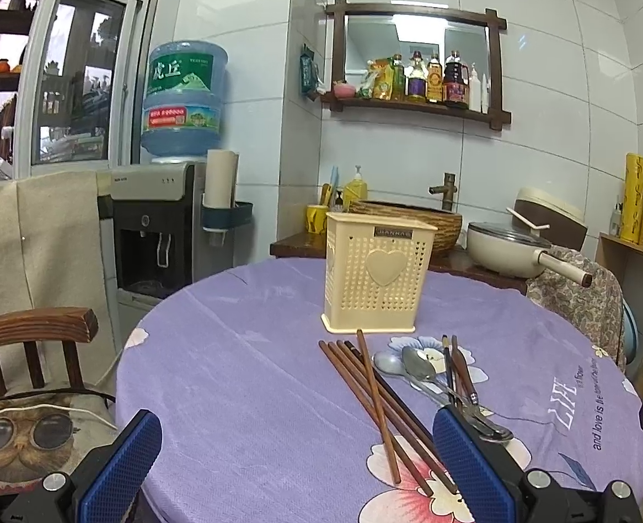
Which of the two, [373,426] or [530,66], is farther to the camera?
[530,66]

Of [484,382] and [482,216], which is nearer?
[484,382]

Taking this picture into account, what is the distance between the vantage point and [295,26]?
0.989m

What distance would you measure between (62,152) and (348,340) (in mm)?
1065

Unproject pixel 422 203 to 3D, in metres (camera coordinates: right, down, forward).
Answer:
(0.412, -0.246, 1.339)

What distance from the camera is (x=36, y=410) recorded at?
32.0cm

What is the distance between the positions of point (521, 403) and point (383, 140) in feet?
4.011

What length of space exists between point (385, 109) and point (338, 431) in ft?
4.367

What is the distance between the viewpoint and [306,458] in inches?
8.88

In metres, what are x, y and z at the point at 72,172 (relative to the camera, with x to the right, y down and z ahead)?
(-0.731, -0.300, 0.793)

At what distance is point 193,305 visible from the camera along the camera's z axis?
0.495 meters

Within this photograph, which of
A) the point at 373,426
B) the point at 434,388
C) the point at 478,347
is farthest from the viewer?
the point at 478,347

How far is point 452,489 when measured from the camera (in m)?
0.195

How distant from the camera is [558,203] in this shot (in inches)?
39.19

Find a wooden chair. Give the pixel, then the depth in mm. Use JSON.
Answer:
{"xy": [29, 350], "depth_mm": 371}

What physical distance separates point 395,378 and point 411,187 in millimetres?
1120

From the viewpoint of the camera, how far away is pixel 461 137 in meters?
1.239

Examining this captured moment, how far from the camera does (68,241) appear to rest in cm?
80.5
